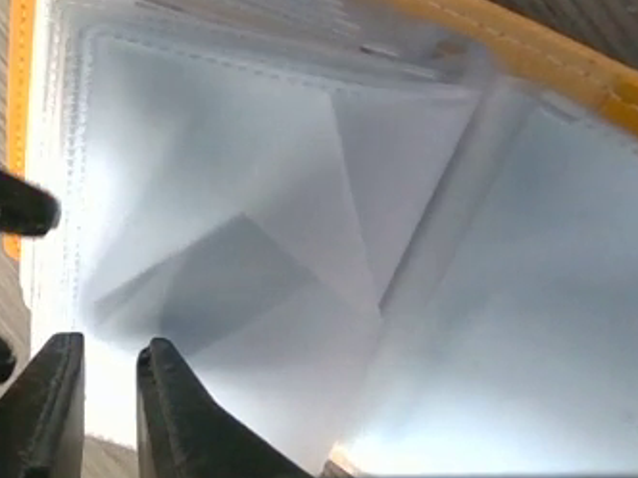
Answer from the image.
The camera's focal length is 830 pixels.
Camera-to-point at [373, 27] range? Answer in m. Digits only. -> 0.121
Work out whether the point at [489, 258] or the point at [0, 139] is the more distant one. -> point at [0, 139]
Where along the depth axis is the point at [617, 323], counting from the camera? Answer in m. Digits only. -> 0.127
